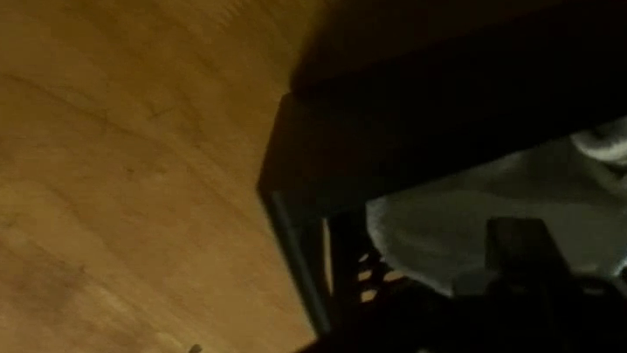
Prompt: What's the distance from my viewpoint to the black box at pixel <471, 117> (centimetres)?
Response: 14.5 centimetres

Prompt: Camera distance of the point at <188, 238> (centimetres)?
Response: 29.2 centimetres

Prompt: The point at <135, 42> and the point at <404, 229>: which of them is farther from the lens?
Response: the point at <135, 42>

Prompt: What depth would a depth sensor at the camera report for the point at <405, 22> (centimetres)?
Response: 26.4 centimetres

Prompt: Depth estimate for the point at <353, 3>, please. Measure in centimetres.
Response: 26.2 centimetres

